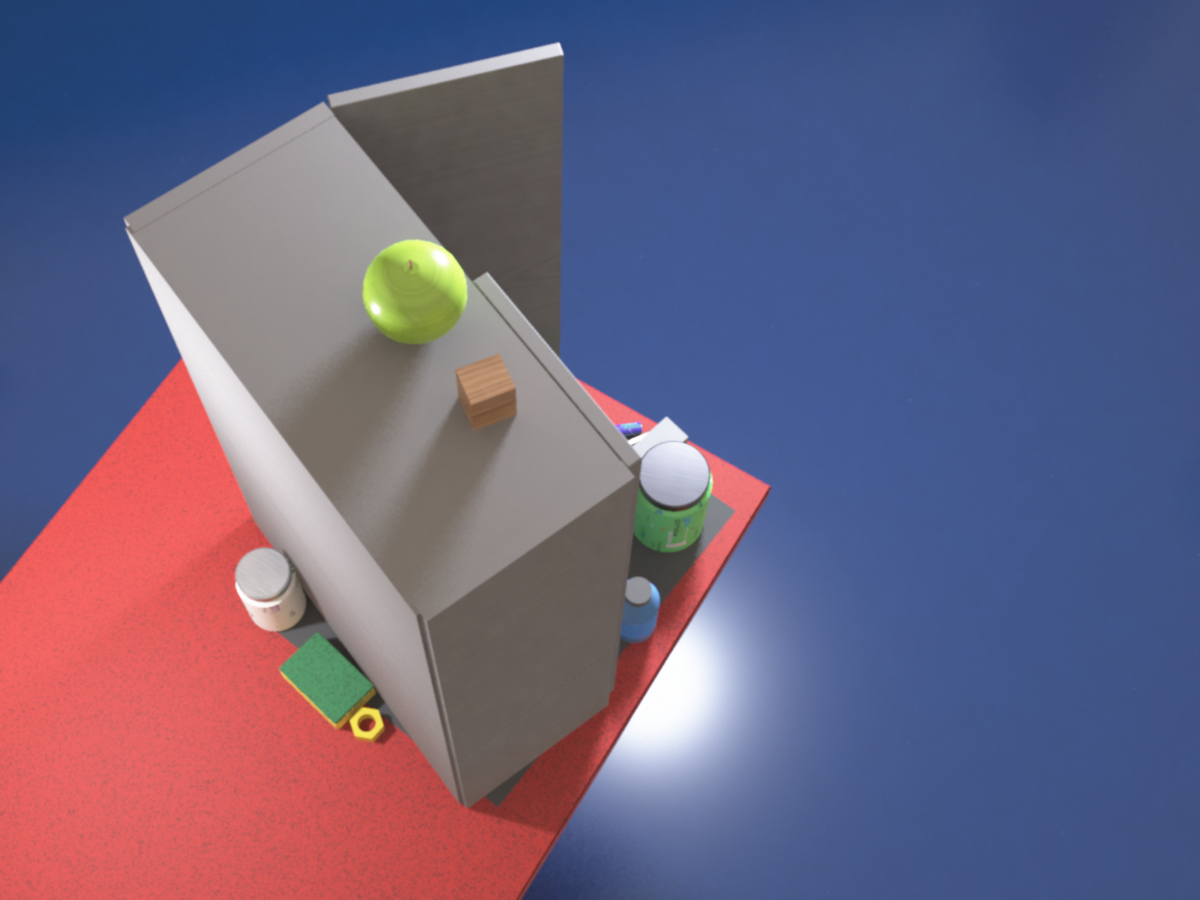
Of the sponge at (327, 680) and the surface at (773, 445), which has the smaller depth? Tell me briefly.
The sponge at (327, 680) is closest.
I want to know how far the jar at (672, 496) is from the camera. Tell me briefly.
180 centimeters from the camera.
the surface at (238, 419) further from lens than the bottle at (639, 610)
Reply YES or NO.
NO.
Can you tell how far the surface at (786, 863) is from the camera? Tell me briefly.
256 centimeters, roughly.
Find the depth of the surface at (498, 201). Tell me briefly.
It's roughly 159 centimeters from the lens.
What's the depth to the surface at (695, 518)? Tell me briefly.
The depth is 184 centimeters.
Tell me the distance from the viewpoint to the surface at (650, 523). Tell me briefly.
It's 184 centimeters away.
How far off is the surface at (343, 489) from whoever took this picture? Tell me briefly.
Maybe 124 centimeters.
